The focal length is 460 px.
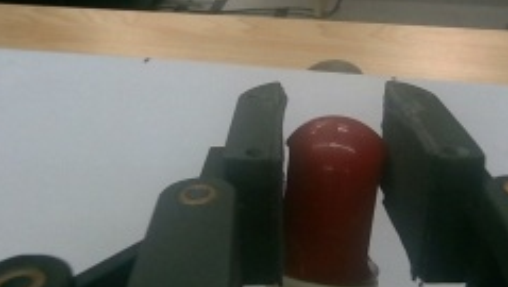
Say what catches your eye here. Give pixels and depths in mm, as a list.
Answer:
- glossy red cap (332, 190): 89 mm

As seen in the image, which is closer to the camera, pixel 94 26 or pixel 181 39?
pixel 181 39

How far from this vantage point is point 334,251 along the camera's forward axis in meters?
0.09

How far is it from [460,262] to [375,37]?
0.35 metres

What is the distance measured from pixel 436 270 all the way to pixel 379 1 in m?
1.67

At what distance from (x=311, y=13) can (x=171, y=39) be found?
4.113ft

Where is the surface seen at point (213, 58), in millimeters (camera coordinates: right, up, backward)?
(-35, 76, -414)

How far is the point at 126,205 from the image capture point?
28.6cm

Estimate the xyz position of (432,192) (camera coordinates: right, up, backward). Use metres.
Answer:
(0.030, -0.008, -0.074)

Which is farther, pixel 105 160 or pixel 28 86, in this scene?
pixel 28 86

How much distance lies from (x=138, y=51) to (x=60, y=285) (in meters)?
0.40

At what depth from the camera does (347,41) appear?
1.328ft

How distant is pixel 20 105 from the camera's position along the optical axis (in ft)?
1.21

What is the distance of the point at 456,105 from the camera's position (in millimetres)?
305

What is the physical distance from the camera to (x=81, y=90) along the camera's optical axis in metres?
0.37

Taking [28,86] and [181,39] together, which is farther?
[181,39]

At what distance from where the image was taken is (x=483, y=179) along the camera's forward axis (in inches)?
2.85

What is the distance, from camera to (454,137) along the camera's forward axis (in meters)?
0.08
